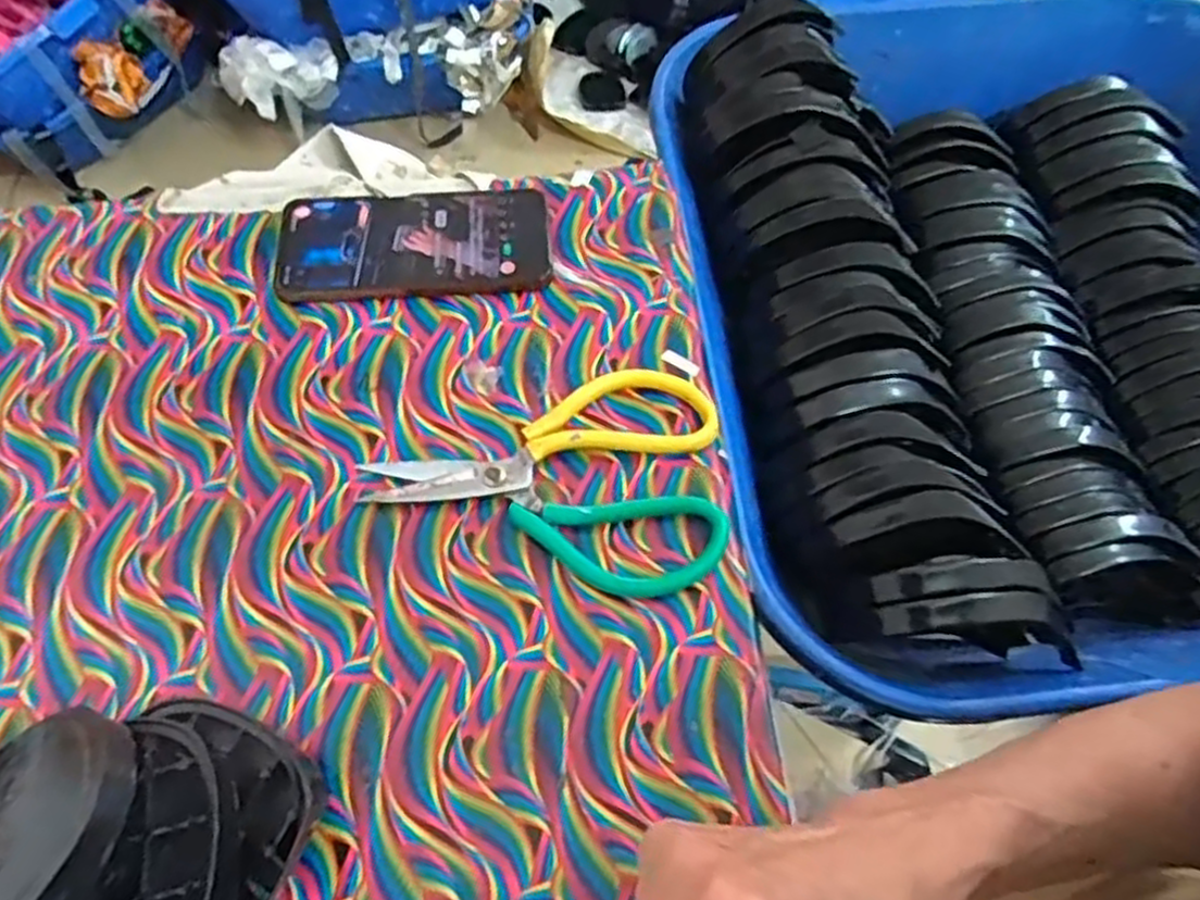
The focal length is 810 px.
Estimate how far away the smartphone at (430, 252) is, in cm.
49.1
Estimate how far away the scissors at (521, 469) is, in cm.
42.1
